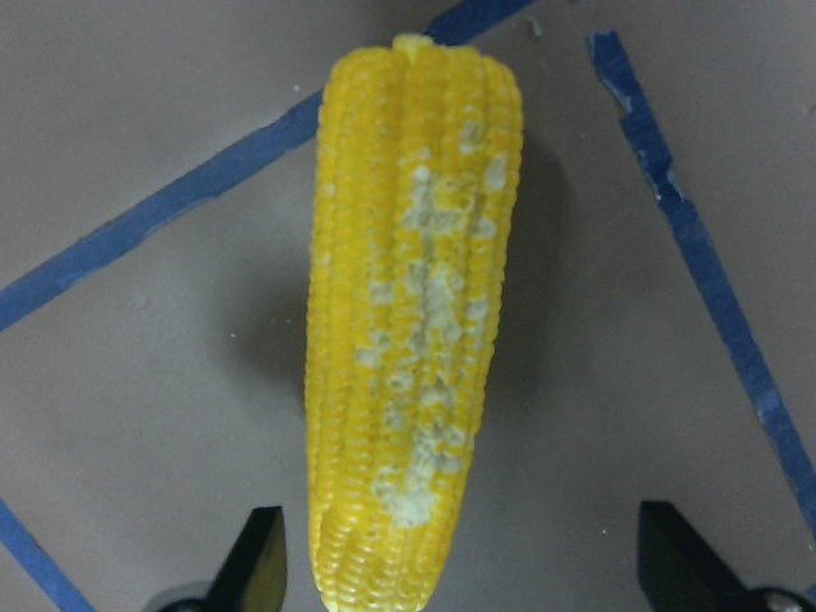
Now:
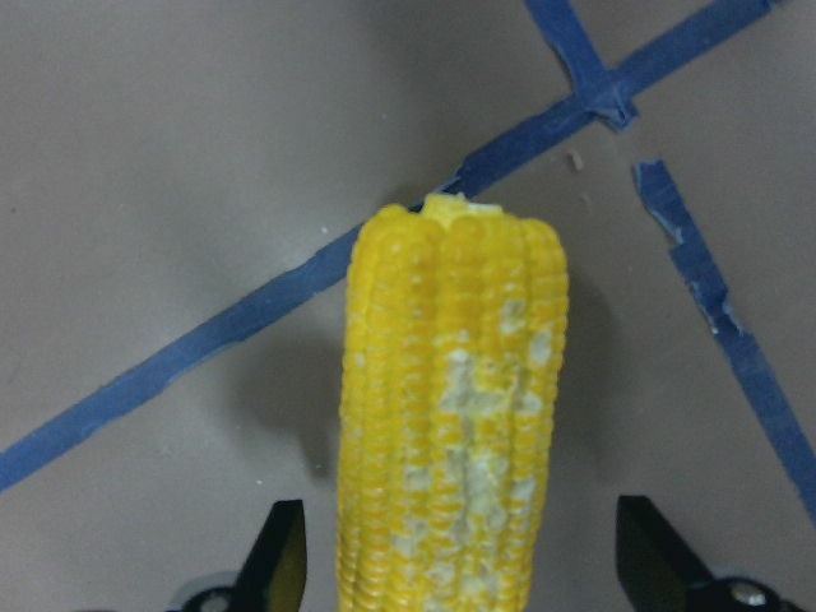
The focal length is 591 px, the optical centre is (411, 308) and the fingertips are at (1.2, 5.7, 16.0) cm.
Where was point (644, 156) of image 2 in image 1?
[598, 27]
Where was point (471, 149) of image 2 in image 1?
[437, 13]
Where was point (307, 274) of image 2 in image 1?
[279, 132]
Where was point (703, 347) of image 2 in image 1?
[647, 213]
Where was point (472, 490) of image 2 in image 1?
[430, 306]
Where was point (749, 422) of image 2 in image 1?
[687, 286]
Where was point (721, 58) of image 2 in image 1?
out of view
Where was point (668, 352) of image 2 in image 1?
[616, 217]
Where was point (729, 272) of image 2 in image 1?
[674, 142]
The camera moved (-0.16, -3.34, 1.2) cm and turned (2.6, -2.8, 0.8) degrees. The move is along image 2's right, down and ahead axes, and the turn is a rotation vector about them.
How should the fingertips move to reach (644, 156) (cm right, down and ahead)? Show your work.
Same point in image 1: (598, 27)
Lens distortion: small
Corrected for the turn = (598, 27) rotated by (-2.6, 2.8, -0.8) degrees = (622, 52)
Shift in y = 52 - 156 = -104 px
Pixels from centre = 52 - 308 = -256 px
Depth = (focal length · move down - pixels from centre · move ahead) / shift = (591 · (-3.34) - (-256) · 1.2) / (-104) = (-1973.94 - (-307.2)) / (-104) = -1666.74 / (-104) = 16.0 cm
Right of the camera = (x - centre x) · depth / focal length = (644 - 411) · 16.0 / 591 = 6.3 cm
Down from the camera = (y - centre y) · depth / focal length = (156 - 308) · 16.0 / 591 = -4.1 cm
Offset = (right, down, depth) - fingertips = (6.3, -4.1, 16.0) - (1.2, 5.7, 16.0) = (5.1, -9.8, 0.0) cm
Would closing now pinch that exact spot? no
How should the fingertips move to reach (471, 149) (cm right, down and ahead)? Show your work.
Same point in image 1: (437, 13)
Lens distortion: small
Corrected for the turn = (437, 13) rotated by (-2.6, 2.8, -0.8) degrees = (461, 44)
Shift in y = 44 - 149 = -105 px
Pixels from centre = 44 - 308 = -264 px
Depth = (focal length · move down - pixels from centre · move ahead) / shift = (591 · (-3.34) - (-264) · 1.2) / (-105) = (-1973.94 - (-316.8)) / (-105) = -1657.14 / (-105) = 15.8 cm
Right of the camera = (x - centre x) · depth / focal length = (471 - 411) · 15.8 / 591 = 1.6 cm
Down from the camera = (y - centre y) · depth / focal length = (149 - 308) · 15.8 / 591 = -4.3 cm
Offset = (right, down, depth) - fingertips = (1.6, -4.3, 15.8) - (1.2, 5.7, 16.0) = (0.4, -10.0, -0.2) cm
Would closing now pinch that exact spot? no
